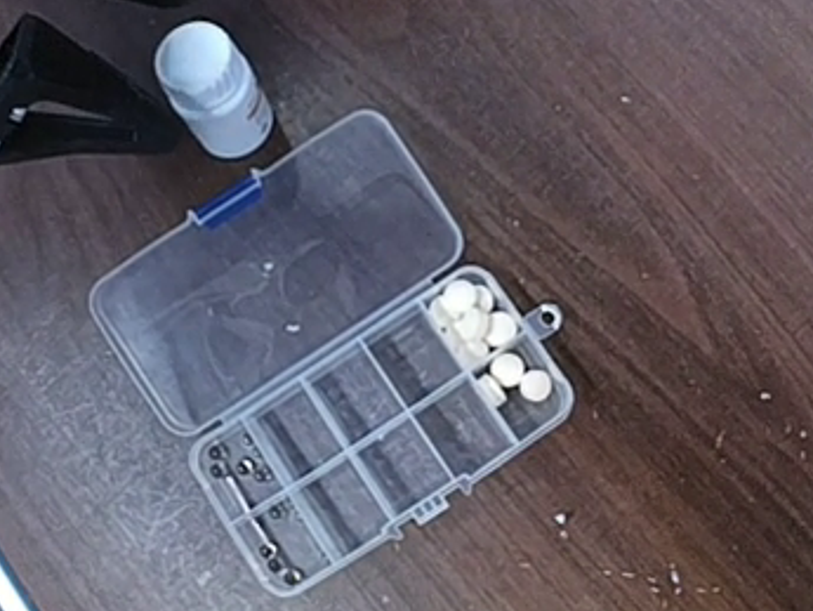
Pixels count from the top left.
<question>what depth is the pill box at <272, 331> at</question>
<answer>30.1 centimeters</answer>
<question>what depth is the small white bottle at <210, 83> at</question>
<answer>27.3 centimeters</answer>
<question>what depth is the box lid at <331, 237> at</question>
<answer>30.9 centimeters</answer>
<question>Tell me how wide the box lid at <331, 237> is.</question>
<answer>6.8 centimeters</answer>
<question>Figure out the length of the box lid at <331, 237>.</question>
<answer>13.9 centimeters</answer>
